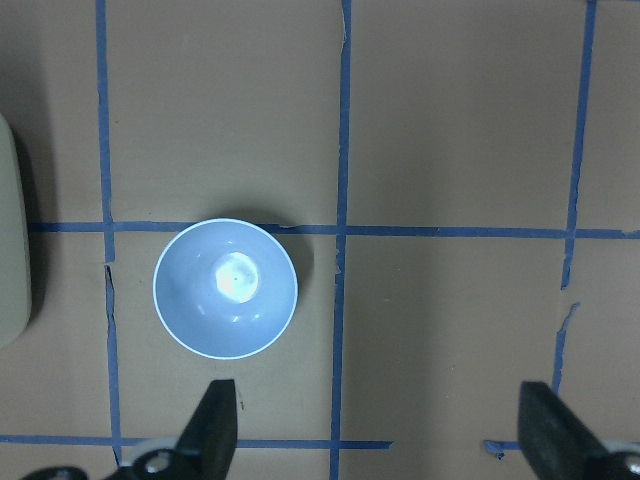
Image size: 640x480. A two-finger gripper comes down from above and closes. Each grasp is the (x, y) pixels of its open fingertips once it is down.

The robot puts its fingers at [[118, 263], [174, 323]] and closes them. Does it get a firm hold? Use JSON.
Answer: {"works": false, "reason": "finger_hits_object"}

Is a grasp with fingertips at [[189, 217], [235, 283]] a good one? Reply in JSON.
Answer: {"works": true}

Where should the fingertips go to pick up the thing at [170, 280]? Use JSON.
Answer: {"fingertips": [[157, 244], [227, 294]]}

